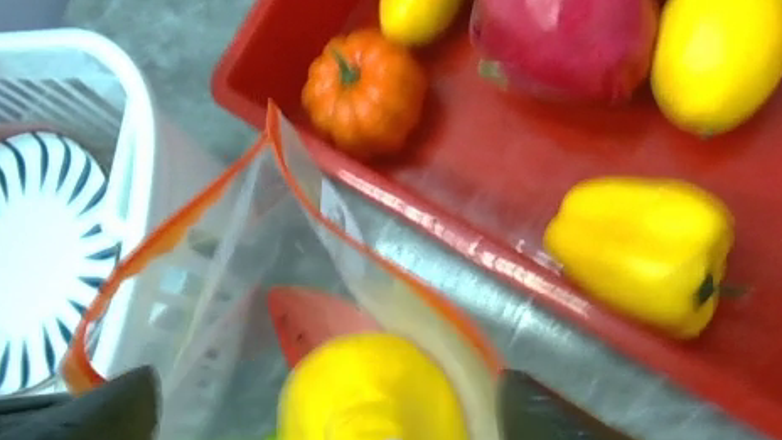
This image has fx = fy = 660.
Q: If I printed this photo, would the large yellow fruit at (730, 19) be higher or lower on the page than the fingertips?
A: higher
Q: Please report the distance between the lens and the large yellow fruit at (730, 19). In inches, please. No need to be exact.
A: 13 in
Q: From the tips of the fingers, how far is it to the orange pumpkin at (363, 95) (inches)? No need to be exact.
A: 12 in
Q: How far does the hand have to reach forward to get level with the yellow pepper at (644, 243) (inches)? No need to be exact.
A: 6 in
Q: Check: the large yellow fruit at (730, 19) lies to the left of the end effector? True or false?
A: false
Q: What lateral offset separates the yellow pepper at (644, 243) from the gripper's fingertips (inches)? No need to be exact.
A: 6 in to the right
